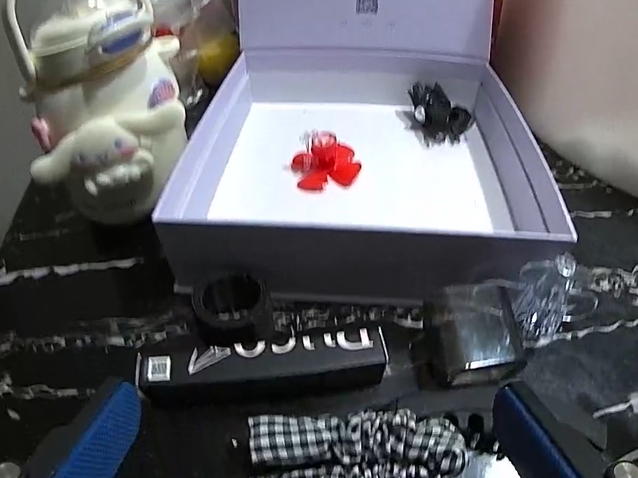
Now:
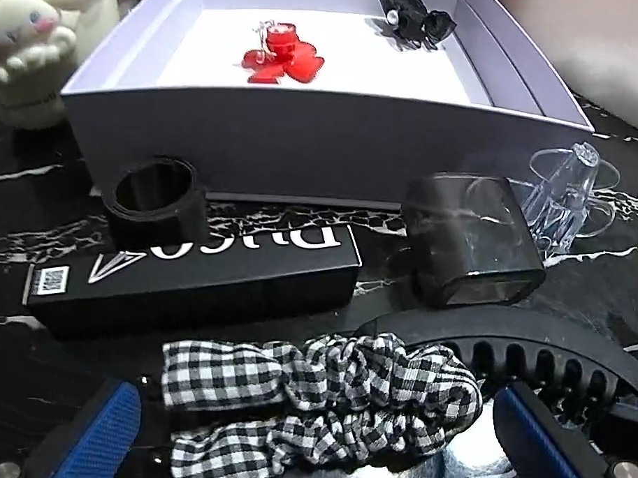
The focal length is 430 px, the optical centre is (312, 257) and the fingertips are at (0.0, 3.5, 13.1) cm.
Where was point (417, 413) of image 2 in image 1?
[422, 465]
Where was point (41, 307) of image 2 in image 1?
[150, 388]
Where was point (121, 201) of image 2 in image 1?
[207, 307]
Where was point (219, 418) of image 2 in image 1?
[286, 468]
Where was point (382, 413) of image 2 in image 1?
[398, 464]
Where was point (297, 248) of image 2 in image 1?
[342, 349]
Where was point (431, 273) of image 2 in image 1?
[440, 360]
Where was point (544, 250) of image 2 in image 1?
[532, 337]
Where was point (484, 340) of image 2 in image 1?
[477, 412]
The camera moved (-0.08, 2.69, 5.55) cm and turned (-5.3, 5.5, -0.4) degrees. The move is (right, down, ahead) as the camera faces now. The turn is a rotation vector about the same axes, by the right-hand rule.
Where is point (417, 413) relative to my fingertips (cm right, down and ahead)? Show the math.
Match in image 1: (422, 465)
Lens distortion: too large to triangulate
Depth ≈ 11.2 cm
Right of the camera ≈ 2.9 cm
Down from the camera ≈ 4.3 cm
Offset = (right, down, depth) - fingertips = (2.9, 4.3, 11.2) - (0.0, 3.5, 13.1) = (2.9, 0.8, -1.9) cm
Would the fingertips close on that exact spot? maybe
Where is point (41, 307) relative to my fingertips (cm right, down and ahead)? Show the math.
Match in image 1: (150, 388)
Lens distortion: too large to triangulate
Depth ≈ 12.6 cm
Right of the camera ≈ -9.3 cm
Down from the camera ≈ 1.7 cm
Offset = (right, down, depth) - fingertips = (-9.3, 1.7, 12.6) - (0.0, 3.5, 13.1) = (-9.3, -1.8, -0.5) cm
Would the fingertips close on that exact spot? no
